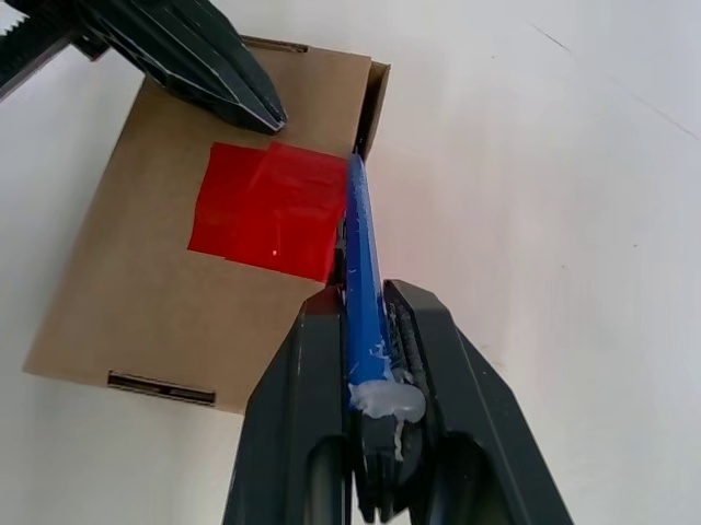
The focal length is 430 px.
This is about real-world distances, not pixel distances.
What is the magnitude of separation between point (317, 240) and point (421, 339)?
0.071m

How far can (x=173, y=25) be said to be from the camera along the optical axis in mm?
133

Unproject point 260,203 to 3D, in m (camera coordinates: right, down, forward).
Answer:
(-0.027, -0.019, 0.138)

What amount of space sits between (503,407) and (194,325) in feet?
0.294

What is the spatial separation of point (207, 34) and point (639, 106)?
0.802 ft

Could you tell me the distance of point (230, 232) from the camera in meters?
0.134

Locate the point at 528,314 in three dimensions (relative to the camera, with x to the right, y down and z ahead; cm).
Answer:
(8.8, 2.5, 20.5)

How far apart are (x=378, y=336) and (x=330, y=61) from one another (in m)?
0.137

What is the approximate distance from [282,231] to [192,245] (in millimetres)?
28

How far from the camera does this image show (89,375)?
0.382ft

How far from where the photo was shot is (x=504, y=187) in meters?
0.228

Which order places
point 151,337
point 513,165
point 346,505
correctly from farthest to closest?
1. point 513,165
2. point 151,337
3. point 346,505

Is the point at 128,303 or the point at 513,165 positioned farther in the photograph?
the point at 513,165

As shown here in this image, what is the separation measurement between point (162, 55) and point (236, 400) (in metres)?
0.107

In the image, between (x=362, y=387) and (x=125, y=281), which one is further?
(x=125, y=281)

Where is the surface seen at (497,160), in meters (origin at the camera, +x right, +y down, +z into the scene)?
(0.084, -0.056, 0.234)

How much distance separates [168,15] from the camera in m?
0.133

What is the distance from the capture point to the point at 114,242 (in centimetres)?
13.2

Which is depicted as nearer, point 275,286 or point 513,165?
point 275,286

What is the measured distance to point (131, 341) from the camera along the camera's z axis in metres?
0.120

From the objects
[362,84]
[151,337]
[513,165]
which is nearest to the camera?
[151,337]

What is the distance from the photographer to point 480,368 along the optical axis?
66 mm

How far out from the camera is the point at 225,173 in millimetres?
144
